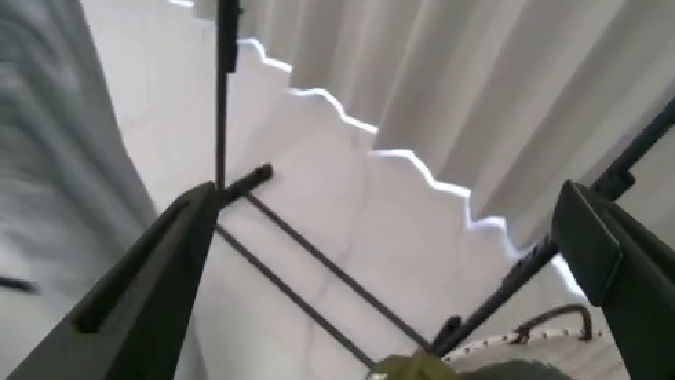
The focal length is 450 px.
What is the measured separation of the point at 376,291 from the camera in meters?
1.232

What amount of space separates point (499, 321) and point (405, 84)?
77.4 cm

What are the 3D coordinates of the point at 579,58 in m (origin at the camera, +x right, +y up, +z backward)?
(0.597, 0.324, -1.085)

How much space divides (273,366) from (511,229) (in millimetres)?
868

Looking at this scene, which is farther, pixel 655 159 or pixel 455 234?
pixel 455 234

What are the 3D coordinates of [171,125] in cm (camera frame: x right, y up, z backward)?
(-54.3, 20.9, -149.5)

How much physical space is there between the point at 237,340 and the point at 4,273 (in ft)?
1.873

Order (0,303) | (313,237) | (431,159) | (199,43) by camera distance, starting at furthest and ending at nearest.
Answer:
(199,43) > (431,159) > (313,237) > (0,303)

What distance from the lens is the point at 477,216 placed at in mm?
1458

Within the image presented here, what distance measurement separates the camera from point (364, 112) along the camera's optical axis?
5.386 feet

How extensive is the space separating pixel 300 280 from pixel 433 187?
1.982ft

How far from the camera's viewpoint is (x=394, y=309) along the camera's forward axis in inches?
47.33

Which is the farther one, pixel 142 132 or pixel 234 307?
pixel 142 132

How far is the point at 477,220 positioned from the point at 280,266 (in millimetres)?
676

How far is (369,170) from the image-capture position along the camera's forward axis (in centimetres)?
154.2

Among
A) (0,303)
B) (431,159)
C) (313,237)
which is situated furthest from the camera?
(431,159)

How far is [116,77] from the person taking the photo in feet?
5.239

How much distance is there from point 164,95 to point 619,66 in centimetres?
137.9

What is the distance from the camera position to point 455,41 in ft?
4.239

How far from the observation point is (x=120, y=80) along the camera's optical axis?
1.591 m

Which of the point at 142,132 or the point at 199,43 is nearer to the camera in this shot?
the point at 142,132

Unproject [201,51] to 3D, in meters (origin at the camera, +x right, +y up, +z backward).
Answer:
(-0.526, 0.538, -1.779)

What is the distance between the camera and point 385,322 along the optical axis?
1.166m
